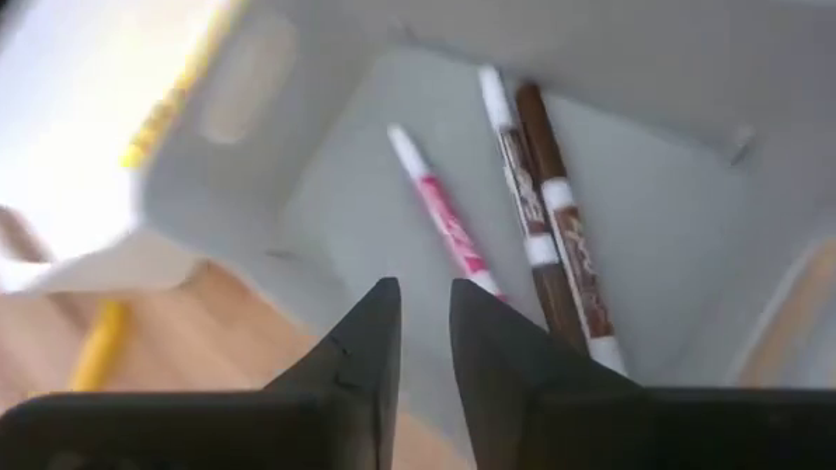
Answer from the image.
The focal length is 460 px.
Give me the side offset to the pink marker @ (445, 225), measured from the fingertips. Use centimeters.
1.6 centimeters right
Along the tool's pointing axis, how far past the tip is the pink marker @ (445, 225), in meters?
~0.087 meters
